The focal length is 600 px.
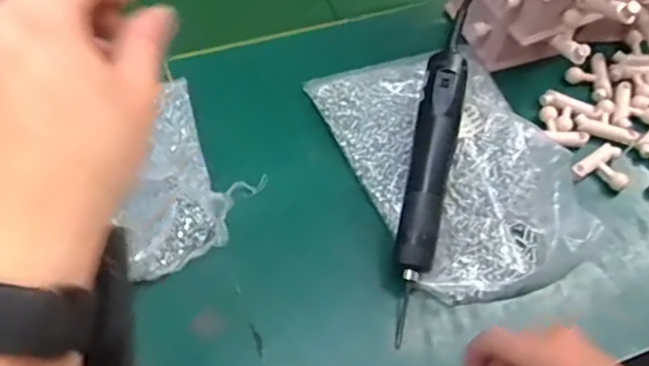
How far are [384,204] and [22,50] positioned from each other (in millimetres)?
373

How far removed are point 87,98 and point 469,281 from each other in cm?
37.9

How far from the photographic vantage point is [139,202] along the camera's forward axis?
513 mm

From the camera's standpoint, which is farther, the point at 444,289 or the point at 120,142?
the point at 444,289

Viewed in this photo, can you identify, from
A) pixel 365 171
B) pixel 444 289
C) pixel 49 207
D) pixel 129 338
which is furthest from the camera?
pixel 365 171

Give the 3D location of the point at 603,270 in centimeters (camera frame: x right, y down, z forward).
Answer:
(25.2, 7.9, 54.6)

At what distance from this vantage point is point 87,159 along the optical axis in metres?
0.23

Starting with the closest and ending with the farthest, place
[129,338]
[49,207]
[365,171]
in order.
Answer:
1. [49,207]
2. [129,338]
3. [365,171]

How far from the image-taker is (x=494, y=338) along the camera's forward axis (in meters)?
0.44

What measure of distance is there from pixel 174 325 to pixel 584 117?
1.480 ft

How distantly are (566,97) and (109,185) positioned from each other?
52.4cm

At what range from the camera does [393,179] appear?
1.819 ft

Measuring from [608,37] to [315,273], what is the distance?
0.44 m

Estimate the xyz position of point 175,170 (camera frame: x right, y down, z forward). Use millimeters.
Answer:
(-130, -11, 527)

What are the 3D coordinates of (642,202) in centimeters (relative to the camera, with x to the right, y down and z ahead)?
(31.0, 1.9, 58.7)

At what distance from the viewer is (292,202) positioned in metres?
0.56

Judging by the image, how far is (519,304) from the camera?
52.0 centimetres

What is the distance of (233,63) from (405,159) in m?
0.22

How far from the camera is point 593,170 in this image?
59.9 cm

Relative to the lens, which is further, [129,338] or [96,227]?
[129,338]

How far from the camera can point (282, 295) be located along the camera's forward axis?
51.5 cm

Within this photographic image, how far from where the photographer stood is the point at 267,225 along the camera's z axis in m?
0.54
